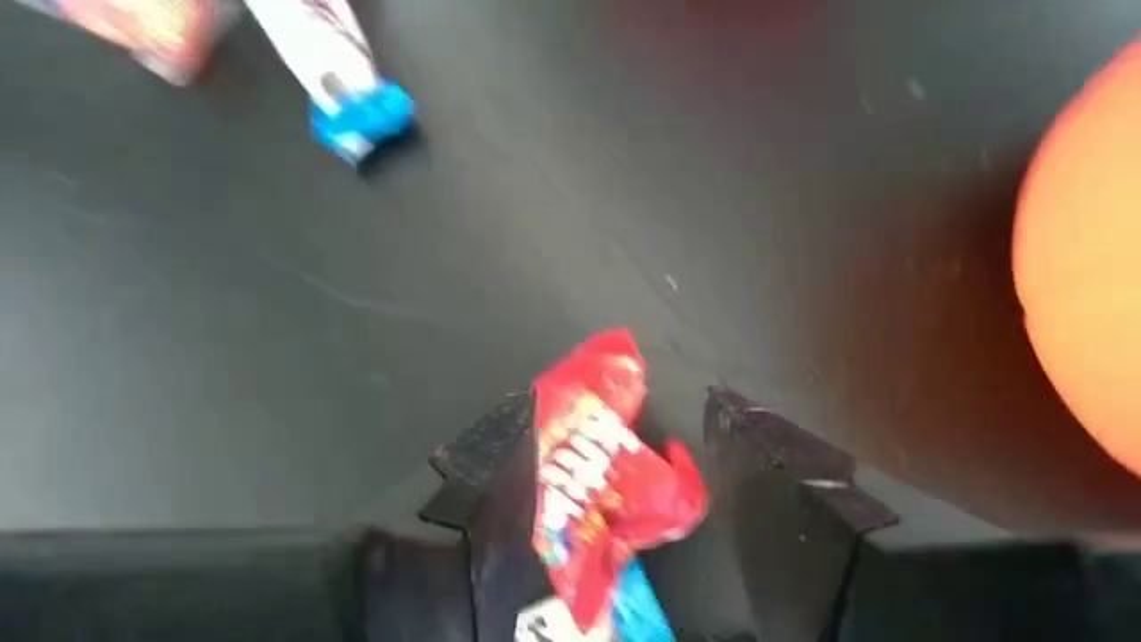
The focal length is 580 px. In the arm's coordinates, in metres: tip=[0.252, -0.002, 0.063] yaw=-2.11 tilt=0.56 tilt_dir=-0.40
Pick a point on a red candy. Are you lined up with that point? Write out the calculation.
Red candy: at (619, 505)
Where the gripper would land: (624, 422)
Gap right in the picture ≈ -0.001 m
Gap up in the picture ≈ -0.022 m
Picture right, in the arm's axes = (cos(yaw), sin(yaw)) = (cos(-2.11), sin(-2.11)) = (-0.513, -0.858)
Picture up, in the arm's axes = (-sin(yaw), cos(yaw)) = (0.858, -0.513)
Move = gap right · picture right + gap up · picture up = -0.001 · (-0.513, -0.858) + (-0.022) · (0.858, -0.513) = (-0.018, 0.012) m
Goal = tip + move = (0.252, -0.002) + (-0.018, 0.012) = (0.234, 0.010) m
Length of the move = √((-0.018)² + 0.012²) = 0.022 m
Lined up (within 0.02 m)? 0.022 ≥ 0.02, so no
